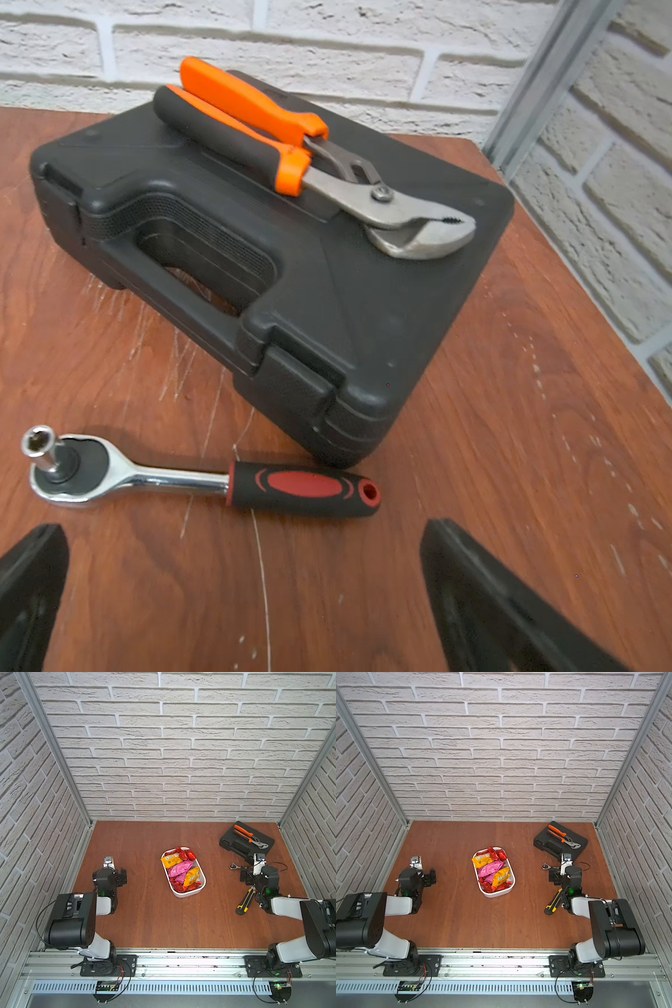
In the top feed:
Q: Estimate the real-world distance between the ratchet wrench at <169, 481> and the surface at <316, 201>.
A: The distance is about 140 millimetres.
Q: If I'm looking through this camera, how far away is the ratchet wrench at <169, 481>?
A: I'd estimate 144 millimetres.
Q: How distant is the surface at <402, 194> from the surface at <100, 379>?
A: About 171 millimetres apart.
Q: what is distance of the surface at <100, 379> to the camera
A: I'd estimate 167 millimetres.
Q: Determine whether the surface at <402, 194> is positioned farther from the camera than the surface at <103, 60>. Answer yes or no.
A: no
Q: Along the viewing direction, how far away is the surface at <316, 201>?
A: It's roughly 191 millimetres from the lens.
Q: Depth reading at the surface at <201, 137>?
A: About 193 millimetres from the camera.
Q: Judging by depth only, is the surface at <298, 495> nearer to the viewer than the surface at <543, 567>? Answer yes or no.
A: yes
